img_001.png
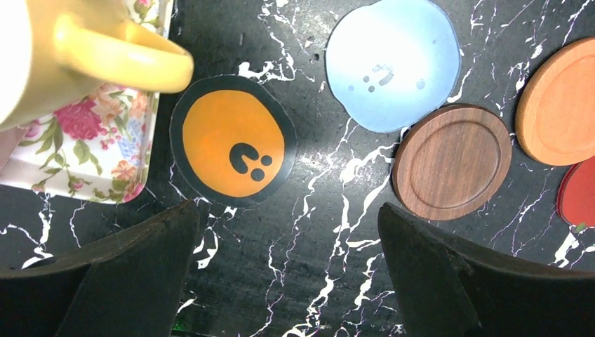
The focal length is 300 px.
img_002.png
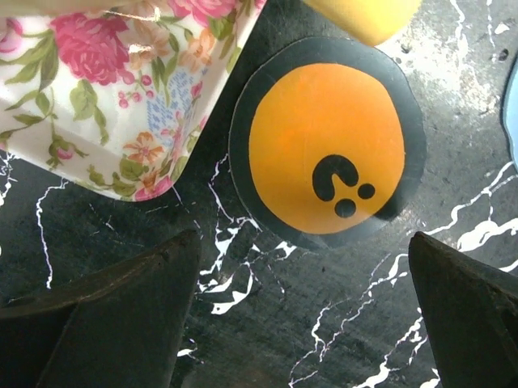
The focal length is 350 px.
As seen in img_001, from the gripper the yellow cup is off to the left.
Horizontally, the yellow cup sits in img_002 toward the right.
